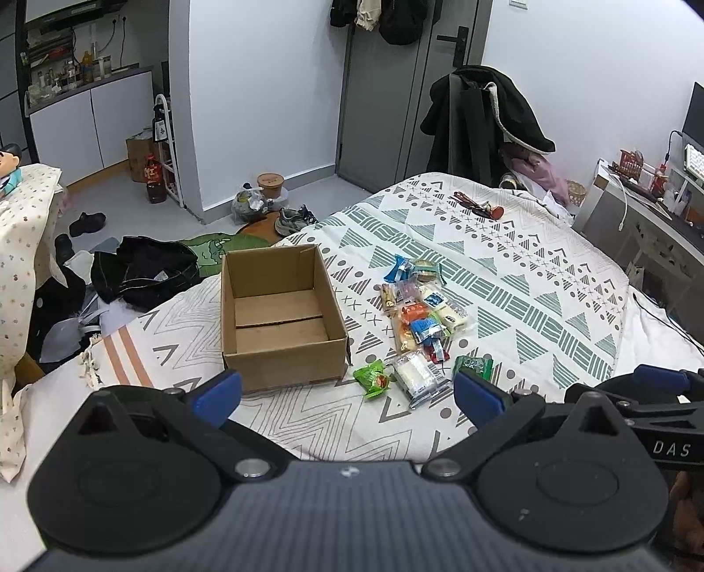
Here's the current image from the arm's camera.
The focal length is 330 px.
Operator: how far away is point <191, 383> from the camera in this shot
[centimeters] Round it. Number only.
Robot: 40
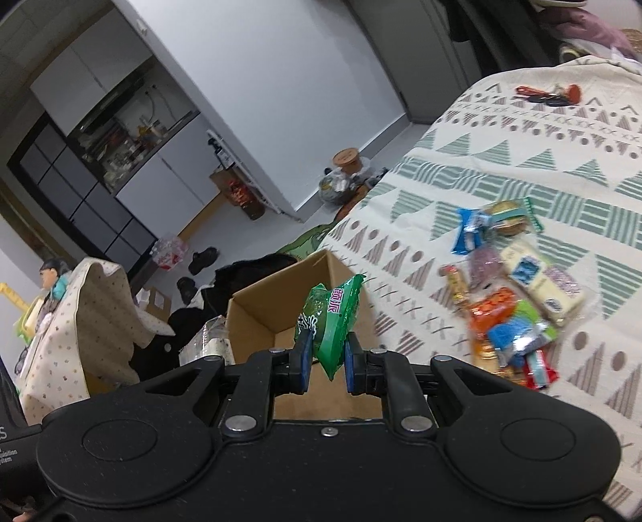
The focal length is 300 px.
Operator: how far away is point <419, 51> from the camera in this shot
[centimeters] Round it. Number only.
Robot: 116
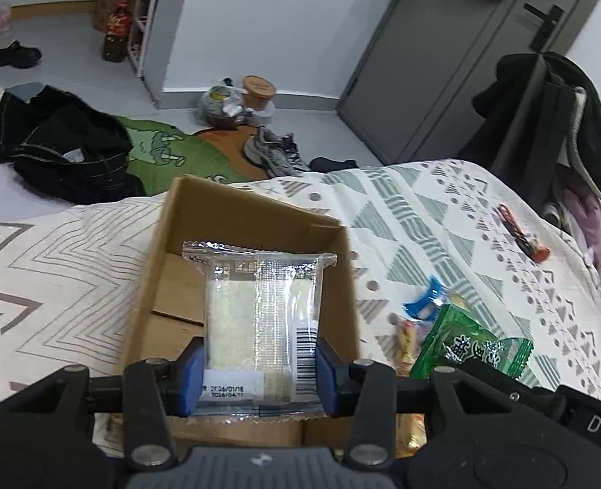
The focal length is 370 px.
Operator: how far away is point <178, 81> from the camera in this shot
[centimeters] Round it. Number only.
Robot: 123
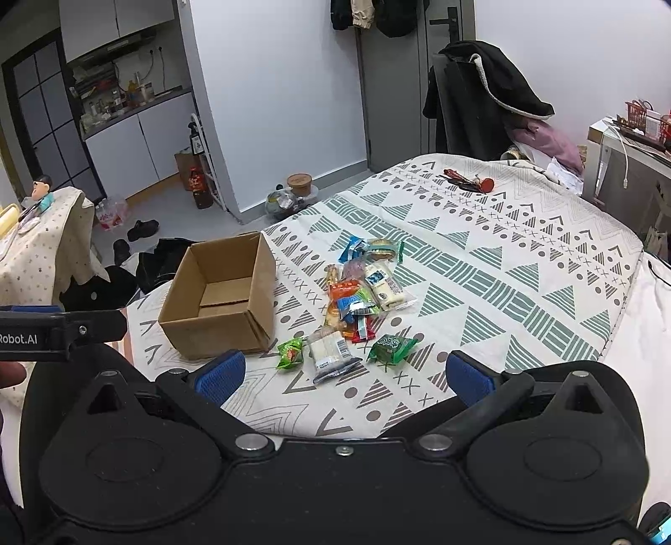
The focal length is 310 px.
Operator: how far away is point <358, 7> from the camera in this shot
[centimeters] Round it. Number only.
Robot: 108
